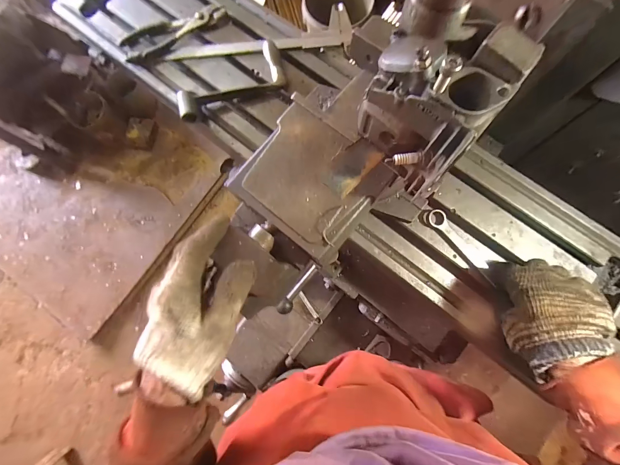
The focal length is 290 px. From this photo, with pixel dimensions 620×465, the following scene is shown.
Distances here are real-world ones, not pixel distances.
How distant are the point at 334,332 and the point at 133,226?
114.5cm

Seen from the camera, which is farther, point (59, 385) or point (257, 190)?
point (59, 385)

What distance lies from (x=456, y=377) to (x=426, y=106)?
4.419ft

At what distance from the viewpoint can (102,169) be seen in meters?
1.324

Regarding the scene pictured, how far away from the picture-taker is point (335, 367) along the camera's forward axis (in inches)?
17.45

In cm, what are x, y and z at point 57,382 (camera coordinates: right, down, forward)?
(-104.3, 62.1, 121.4)

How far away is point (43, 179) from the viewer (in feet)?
4.299

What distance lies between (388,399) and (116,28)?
0.748m

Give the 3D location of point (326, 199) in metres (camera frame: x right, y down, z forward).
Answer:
(0.018, -0.036, 0.316)

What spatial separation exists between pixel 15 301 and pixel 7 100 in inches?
32.72

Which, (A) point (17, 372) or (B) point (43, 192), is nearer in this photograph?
(A) point (17, 372)

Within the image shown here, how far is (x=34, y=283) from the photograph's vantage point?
1.253 meters

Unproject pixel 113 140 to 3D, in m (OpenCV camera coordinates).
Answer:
(-0.858, -0.401, 1.284)

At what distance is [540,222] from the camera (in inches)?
17.58

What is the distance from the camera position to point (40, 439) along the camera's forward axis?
1.122m

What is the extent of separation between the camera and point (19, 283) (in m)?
1.253

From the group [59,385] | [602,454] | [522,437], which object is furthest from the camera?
[59,385]

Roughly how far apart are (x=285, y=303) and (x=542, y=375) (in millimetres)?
342

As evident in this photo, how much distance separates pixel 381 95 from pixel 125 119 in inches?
56.29

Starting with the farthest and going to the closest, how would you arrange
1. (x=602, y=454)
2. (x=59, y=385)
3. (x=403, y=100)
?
(x=59, y=385) > (x=602, y=454) > (x=403, y=100)

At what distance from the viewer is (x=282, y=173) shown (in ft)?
1.056

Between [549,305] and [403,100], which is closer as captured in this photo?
[403,100]

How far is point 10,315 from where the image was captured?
1239 mm
